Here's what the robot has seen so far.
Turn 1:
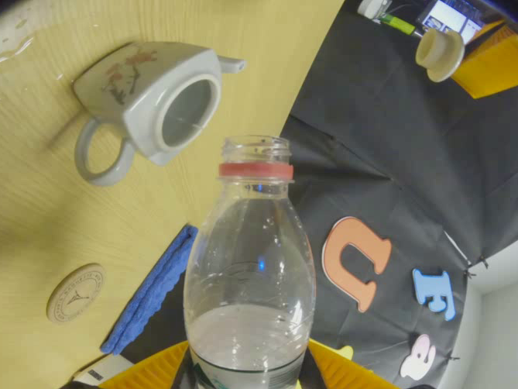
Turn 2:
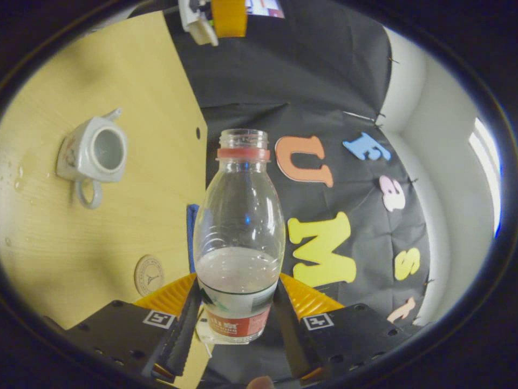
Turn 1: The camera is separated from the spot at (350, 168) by 107 cm.
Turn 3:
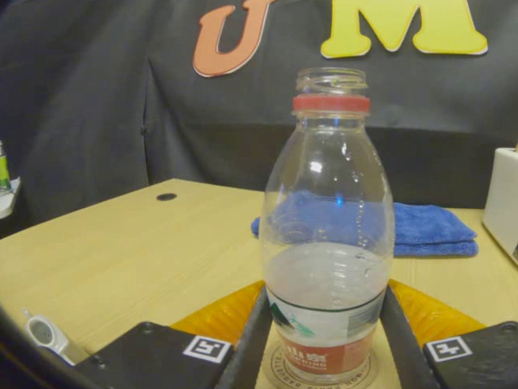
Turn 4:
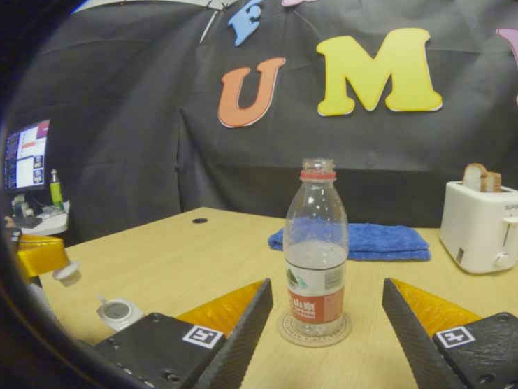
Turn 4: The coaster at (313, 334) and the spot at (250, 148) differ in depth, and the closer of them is the coaster at (313, 334).
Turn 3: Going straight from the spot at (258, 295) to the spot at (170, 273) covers 25 cm.
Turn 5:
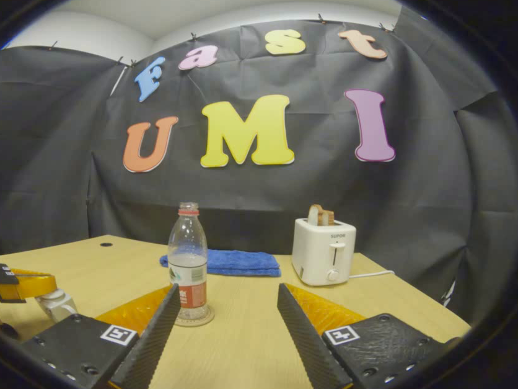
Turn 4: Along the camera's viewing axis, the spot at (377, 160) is 51 cm out.
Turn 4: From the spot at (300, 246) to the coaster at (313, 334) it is 13 cm.
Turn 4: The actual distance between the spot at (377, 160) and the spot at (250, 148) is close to 46 cm.
